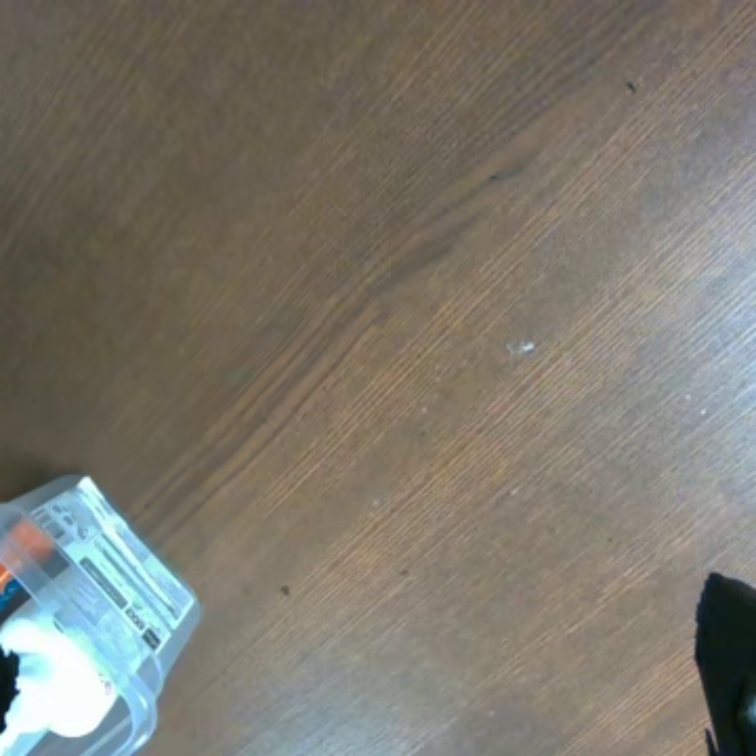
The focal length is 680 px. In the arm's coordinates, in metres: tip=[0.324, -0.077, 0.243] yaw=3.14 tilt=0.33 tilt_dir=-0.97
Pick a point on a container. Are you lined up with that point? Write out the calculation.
Container: at (82, 565)
Going straight down, the gripper lands at: (416, 365)
Offset right in the picture ≈ -0.158 m
Offset up in the picture ≈ -0.097 m
Picture right, in the arm's axes = (cos(yaw), sin(yaw)) = (cos(3.14), sin(3.14)) = (-1.000, 0.002)
Picture up, in the arm's axes = (-sin(yaw), cos(yaw)) = (-0.002, -1.000)
Move = offset right × picture right + offset up × picture up = -0.158 × (-1.000, 0.002) + (-0.097) × (-0.002, -1.000) = (0.158, 0.097) m
Goal = tip + move = (0.324, -0.077) + (0.158, 0.097) = (0.482, 0.020) m
Distance to move = √(0.158² + 0.097²) = 0.185 m
Lined up (within 0.02 m)? 0.185 ≥ 0.02, so no
